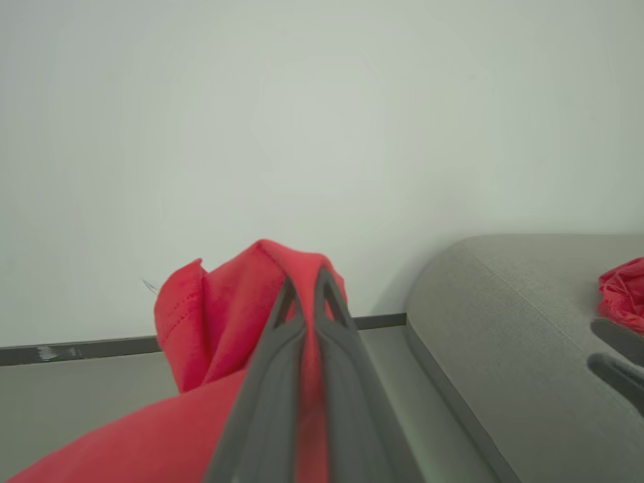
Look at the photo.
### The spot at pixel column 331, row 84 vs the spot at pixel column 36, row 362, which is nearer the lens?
The spot at pixel column 331, row 84

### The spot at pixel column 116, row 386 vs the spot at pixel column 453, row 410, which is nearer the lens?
The spot at pixel column 116, row 386

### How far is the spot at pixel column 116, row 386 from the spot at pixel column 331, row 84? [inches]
25.3 inches

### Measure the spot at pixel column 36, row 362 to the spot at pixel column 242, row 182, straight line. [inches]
20.8 inches

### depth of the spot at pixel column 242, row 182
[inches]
20.0 inches

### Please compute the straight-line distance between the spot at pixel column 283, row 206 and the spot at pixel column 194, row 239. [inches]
6.2 inches

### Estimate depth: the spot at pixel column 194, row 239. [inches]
21.5 inches

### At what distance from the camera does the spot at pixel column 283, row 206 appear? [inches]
22.1 inches

